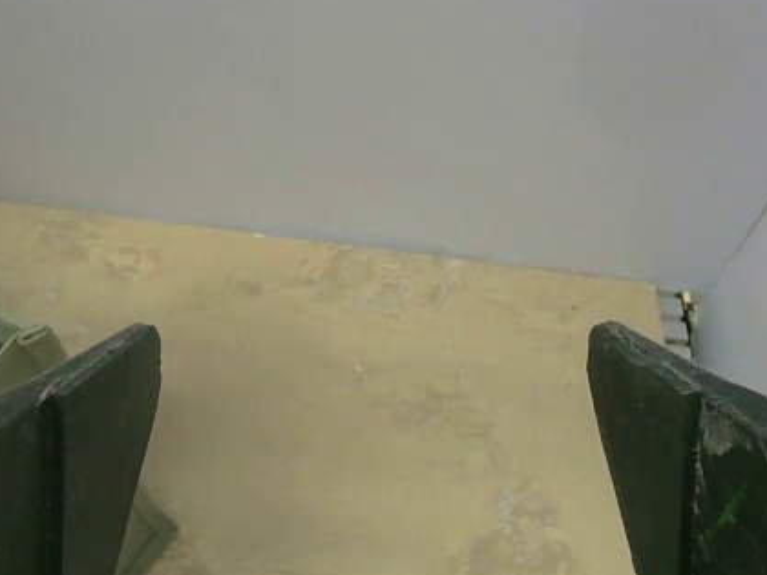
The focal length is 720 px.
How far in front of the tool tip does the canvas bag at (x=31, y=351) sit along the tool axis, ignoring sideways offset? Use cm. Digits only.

7.6

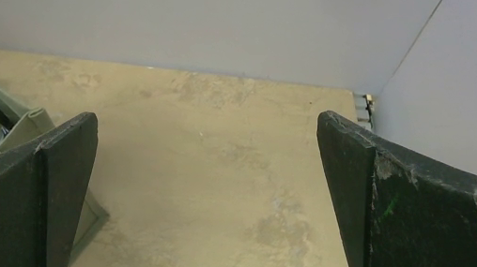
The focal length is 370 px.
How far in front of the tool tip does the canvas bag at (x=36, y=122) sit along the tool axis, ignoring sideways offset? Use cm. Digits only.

8.4

